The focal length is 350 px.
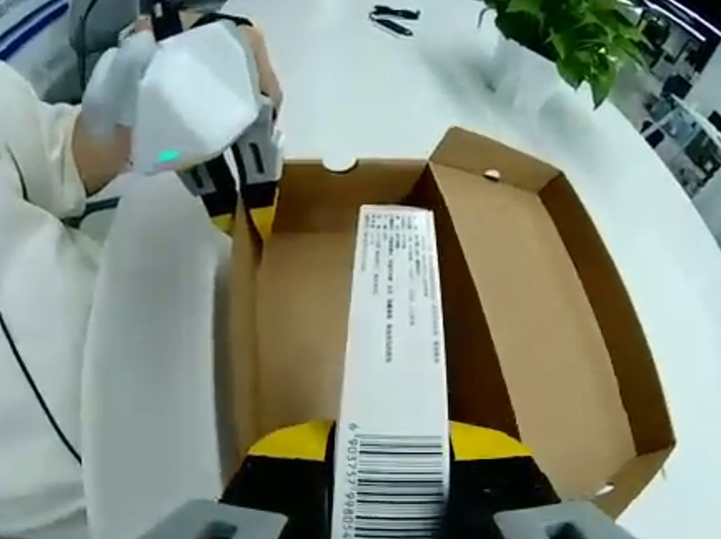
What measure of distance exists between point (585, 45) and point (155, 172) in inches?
25.55

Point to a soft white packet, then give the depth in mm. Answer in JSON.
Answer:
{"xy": [392, 368], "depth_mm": 87}

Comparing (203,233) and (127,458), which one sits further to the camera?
(203,233)

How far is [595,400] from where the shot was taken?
21.8 cm

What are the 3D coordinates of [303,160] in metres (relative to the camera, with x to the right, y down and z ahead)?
(-0.045, -0.086, 0.266)

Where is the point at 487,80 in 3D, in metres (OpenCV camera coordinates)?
(0.272, -0.413, 0.652)

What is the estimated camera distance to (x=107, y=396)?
0.22 metres

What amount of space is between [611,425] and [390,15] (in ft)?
3.40

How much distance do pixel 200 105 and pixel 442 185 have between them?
0.20 metres

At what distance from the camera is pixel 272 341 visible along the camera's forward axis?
0.28m

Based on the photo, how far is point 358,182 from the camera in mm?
292

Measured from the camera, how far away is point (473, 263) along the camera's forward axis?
238 millimetres

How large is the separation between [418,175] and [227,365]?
0.745ft

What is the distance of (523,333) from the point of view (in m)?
0.22

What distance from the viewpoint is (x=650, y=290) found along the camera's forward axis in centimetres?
39.4

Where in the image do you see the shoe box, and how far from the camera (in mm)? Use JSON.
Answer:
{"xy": [480, 310], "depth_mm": 219}

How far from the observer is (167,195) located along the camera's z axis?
0.34 metres

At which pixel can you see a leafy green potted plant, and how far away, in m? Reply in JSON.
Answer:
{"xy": [560, 5], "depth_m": 0.390}

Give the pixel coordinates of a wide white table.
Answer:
[681,276]

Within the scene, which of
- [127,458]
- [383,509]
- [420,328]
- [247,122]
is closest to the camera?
[383,509]

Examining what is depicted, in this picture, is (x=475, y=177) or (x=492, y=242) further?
(x=475, y=177)
